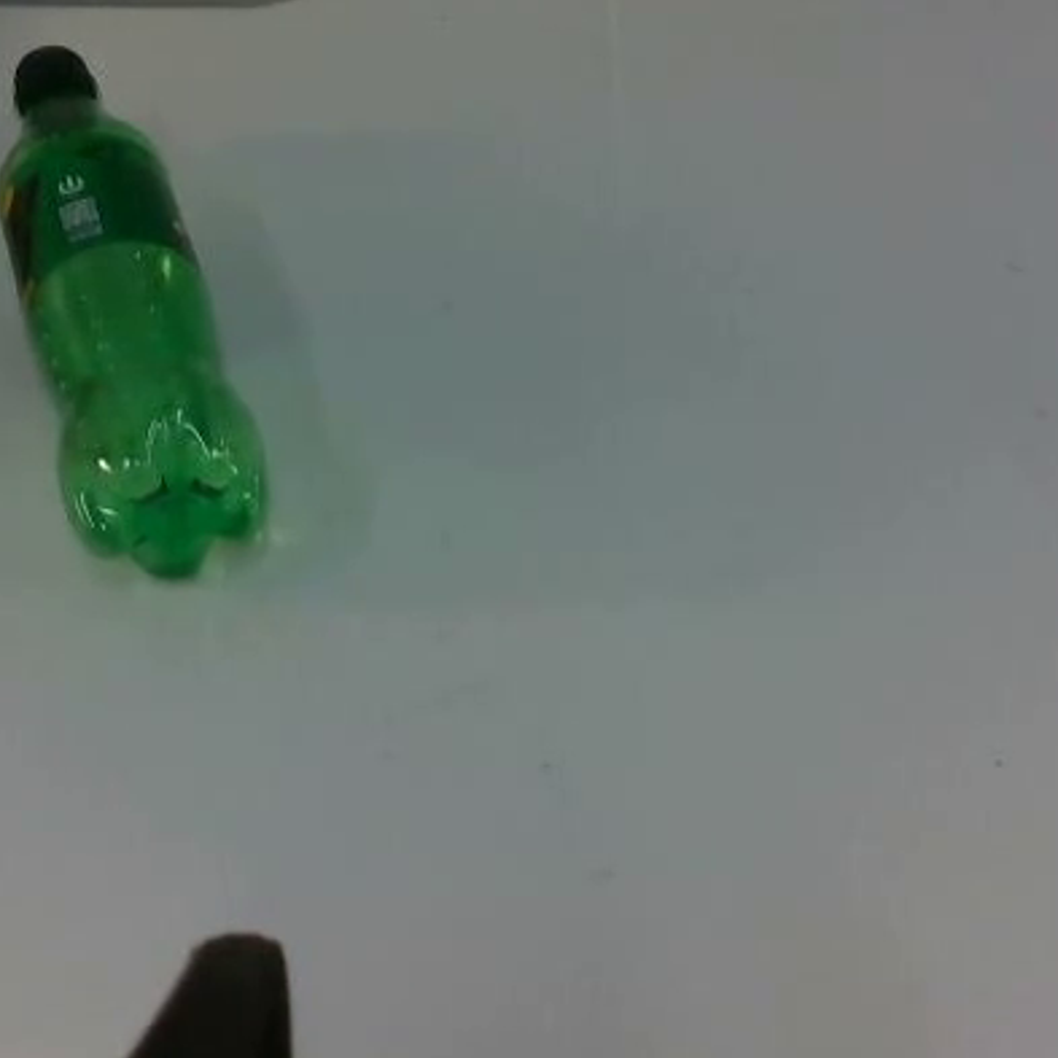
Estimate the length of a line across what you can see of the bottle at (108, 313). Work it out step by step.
Physical span ≈ 5.6 cm
Edges: (33, 339), (202, 283)
Apparent span = sqrt((202 - 33)^2 + (339 - 283)^2) = 178 px
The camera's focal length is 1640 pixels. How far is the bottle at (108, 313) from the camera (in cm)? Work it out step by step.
Depth = focal length * physical span / apparent span = 1640 * 5.6 / 178 = 51.6 cm
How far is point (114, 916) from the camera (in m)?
0.431
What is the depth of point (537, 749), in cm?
46.3
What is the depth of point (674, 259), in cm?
59.9
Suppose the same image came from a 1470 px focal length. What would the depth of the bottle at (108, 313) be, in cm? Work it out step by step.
Depth = focal length * physical span / apparent span = 1470 * 5.6 / 178 = 46.2 cm
